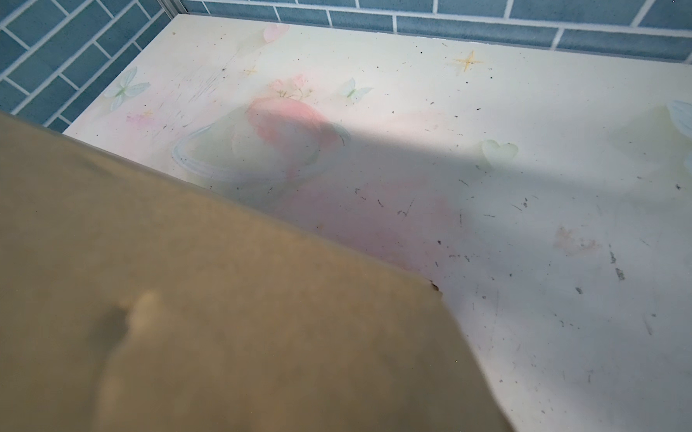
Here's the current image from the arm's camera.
point column 519, row 45 or point column 427, row 252 nearer to camera
Point column 427, row 252

Guess how far point column 371, row 56 is from the lens. Report lengths in cm.
38.6cm

What depth does the camera see point column 366, row 97 at (cm)?
35.3cm

Check which of point column 559, row 24 and point column 549, row 414 is farther from the camera.
Point column 559, row 24

how far is point column 553, row 365 from point column 519, row 45 in real life
Report lengths in cm.
36.7cm

